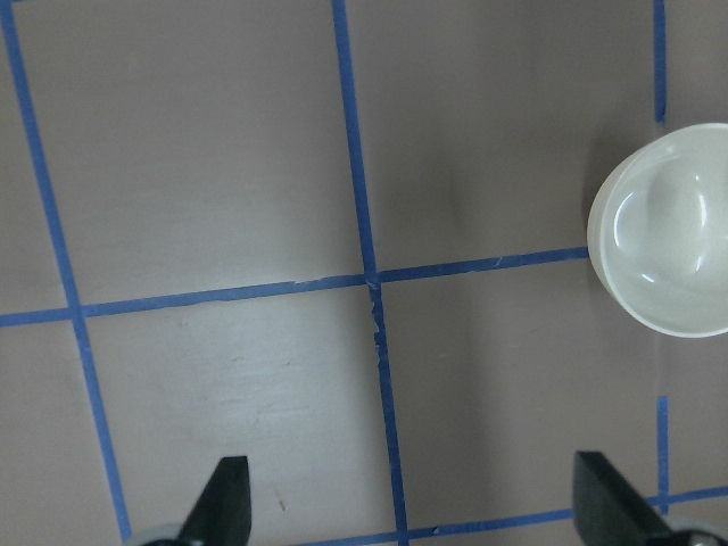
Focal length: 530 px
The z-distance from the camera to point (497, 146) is 16.4 in.
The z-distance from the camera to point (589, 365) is 17.9 in.
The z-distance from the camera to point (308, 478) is 18.0 in.
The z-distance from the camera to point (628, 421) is 18.4 in.
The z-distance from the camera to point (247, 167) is 16.0 in.
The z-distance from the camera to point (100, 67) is 15.3 in.
